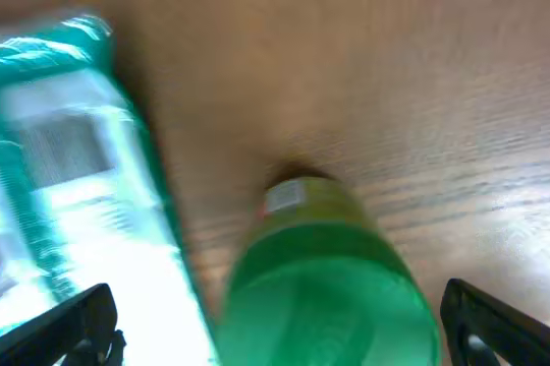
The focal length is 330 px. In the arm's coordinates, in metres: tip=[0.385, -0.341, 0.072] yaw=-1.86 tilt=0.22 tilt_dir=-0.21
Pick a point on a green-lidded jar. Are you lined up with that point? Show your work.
Green-lidded jar: pixel (326, 285)
Where the gripper would land: (277, 300)
Error right in the image: about 0.014 m
Error up in the image: about 0.006 m
Image right, in the arm's axes = (cos(yaw), sin(yaw)) = (cos(-1.86), sin(-1.86)) = (-0.285, -0.958)
Image up, in the arm's axes = (-sin(yaw), cos(yaw)) = (0.958, -0.285)
Move = error right * image right + error up * image up = 0.014 * (-0.285, -0.958) + 0.006 * (0.958, -0.285) = (0.002, -0.015) m
New position = tip + move = (0.385, -0.341) + (0.002, -0.015) = (0.387, -0.356) m
Distance to move = sqrt(0.002^2 + (-0.015)^2) = 0.015 m
Lined up (within 0.02 m)? 0.015 < 0.02, so yes
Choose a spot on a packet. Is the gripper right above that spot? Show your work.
Packet: pixel (47, 183)
Where the gripper would land: (277, 300)
Error right in the image: about -0.110 m
Error up in the image: about 0.018 m
Image right, in the arm's axes = (cos(yaw), sin(yaw)) = (cos(-1.86), sin(-1.86)) = (-0.285, -0.958)
Image up, in the arm's axes = (-sin(yaw), cos(yaw)) = (0.958, -0.285)
Move = error right * image right + error up * image up = -0.110 * (-0.285, -0.958) + 0.018 * (0.958, -0.285) = (0.049, 0.100) m
New position = tip + move = (0.385, -0.341) + (0.049, 0.100) = (0.434, -0.241) m
Distance to move = sqrt(0.049^2 + 0.100^2) = 0.111 m
Lined up (within 0.02 m)? 0.111 >= 0.02, so no
